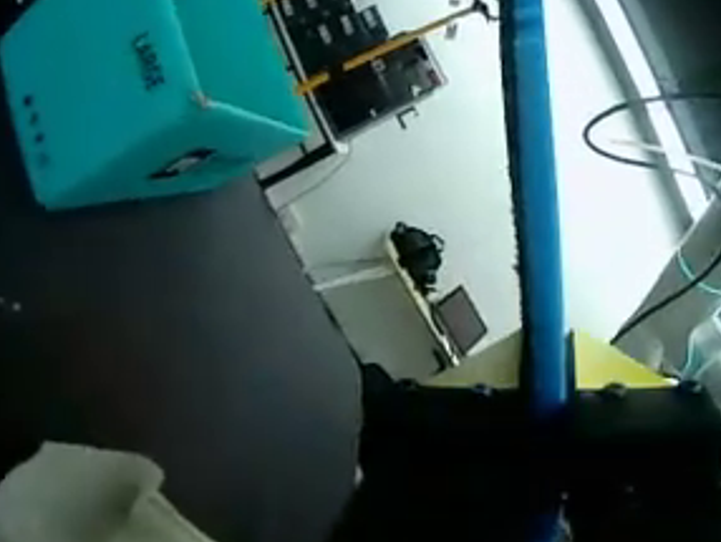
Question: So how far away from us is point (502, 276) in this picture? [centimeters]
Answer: 317.8 centimeters from the camera.

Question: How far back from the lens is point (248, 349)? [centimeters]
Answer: Its depth is about 58.7 centimeters.

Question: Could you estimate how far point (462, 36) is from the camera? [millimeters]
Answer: I'd say 2946 millimeters.

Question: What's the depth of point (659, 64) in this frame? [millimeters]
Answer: That's 2560 millimeters.

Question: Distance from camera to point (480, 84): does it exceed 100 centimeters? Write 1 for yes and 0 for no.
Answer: 1

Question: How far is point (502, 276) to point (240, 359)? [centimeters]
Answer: 280.7 centimeters or so.

